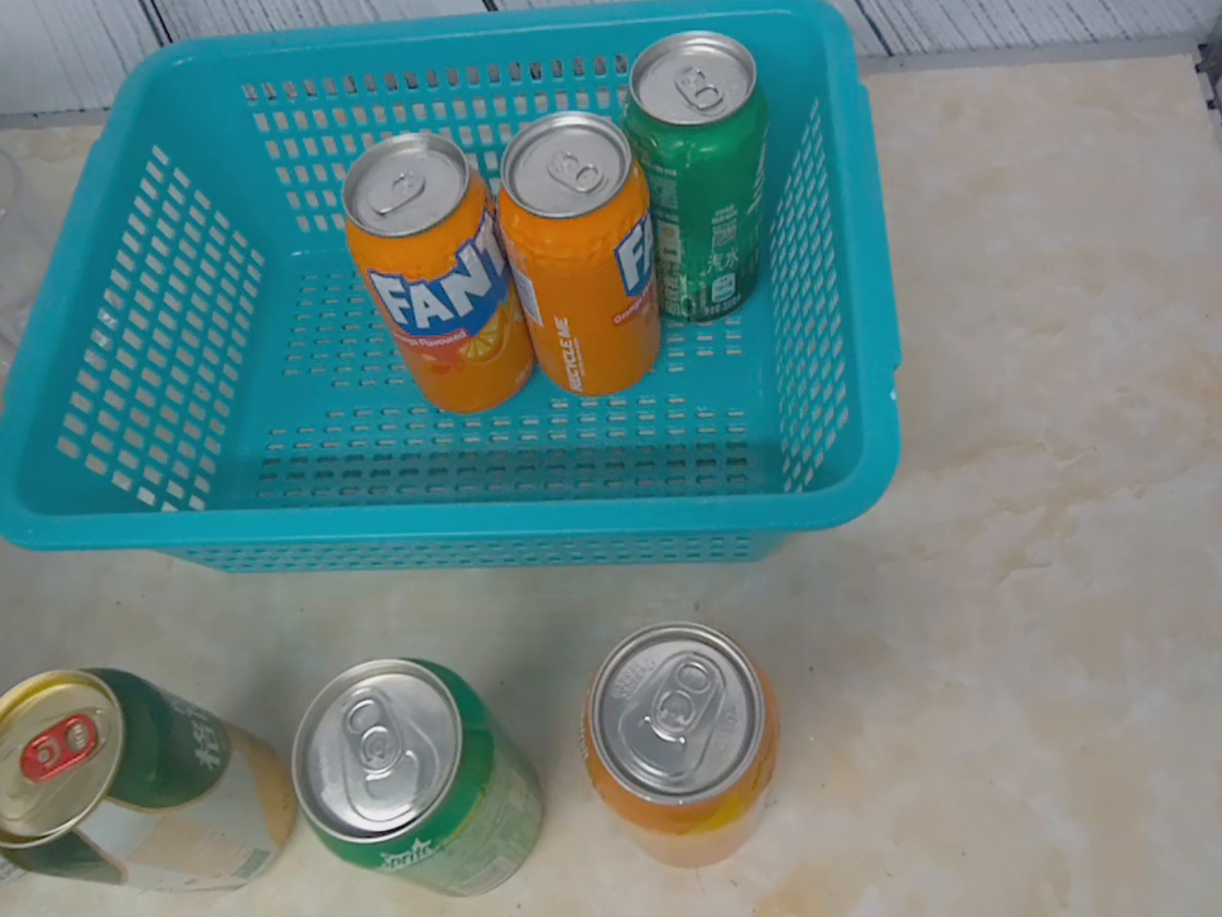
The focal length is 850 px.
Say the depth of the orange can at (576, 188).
It's 13.2 inches away.
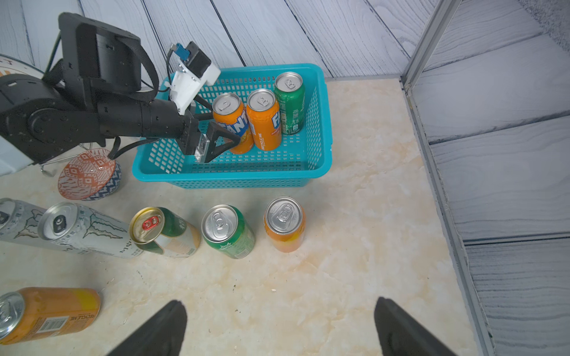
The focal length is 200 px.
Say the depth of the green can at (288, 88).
It's 15.0 inches away.
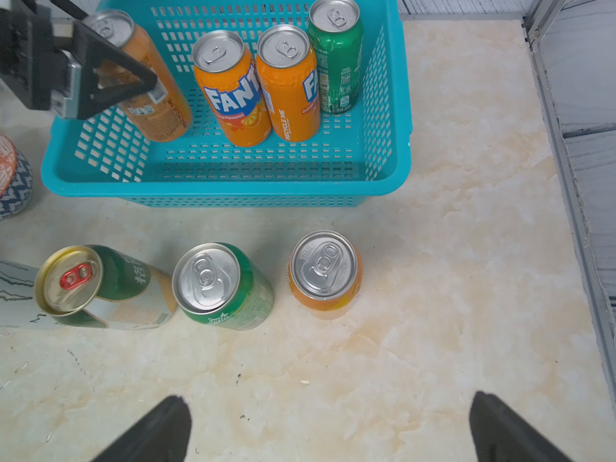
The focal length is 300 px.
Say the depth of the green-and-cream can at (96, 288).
It's 9.2 inches away.
